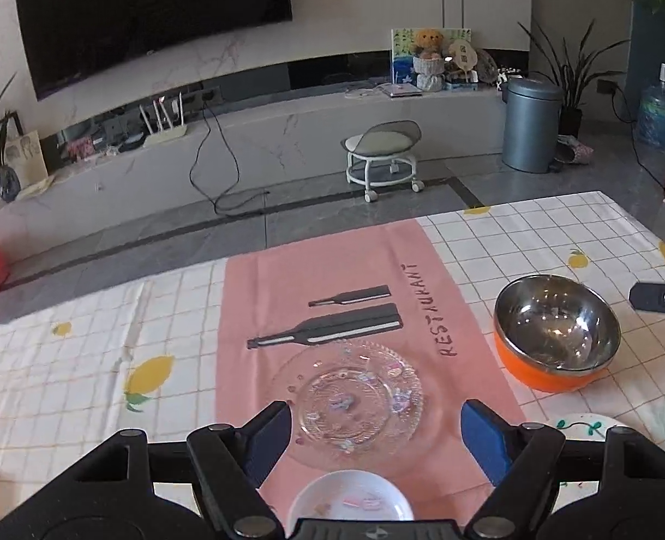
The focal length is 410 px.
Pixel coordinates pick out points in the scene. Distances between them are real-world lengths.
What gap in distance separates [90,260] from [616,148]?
105.28 inches

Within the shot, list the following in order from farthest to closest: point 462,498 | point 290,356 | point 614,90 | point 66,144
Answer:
1. point 614,90
2. point 66,144
3. point 290,356
4. point 462,498

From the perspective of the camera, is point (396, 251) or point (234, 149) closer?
point (396, 251)

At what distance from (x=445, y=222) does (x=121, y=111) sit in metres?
1.697

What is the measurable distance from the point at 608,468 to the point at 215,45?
1.896 m

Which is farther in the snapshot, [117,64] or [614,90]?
[614,90]

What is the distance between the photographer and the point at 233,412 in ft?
1.244

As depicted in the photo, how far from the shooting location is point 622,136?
1954mm

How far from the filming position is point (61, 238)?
1.627 m

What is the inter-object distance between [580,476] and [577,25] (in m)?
2.415

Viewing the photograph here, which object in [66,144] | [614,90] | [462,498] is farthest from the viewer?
[614,90]

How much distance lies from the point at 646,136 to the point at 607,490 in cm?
272.5

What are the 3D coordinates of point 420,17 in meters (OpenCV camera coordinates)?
(0.364, -1.173, 1.581)

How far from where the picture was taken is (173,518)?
57 millimetres

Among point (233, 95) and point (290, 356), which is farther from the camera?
point (233, 95)

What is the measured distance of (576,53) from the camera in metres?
1.636

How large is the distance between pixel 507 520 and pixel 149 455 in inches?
3.04

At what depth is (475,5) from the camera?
5.109ft

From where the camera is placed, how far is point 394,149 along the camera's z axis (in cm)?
143.5

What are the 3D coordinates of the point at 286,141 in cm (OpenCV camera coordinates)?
(-19.7, -53.1, 161.8)

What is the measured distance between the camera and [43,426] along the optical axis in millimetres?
383

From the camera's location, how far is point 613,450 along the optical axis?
0.227 ft

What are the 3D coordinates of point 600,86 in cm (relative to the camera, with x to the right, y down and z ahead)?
(152.3, -114.0, 184.5)
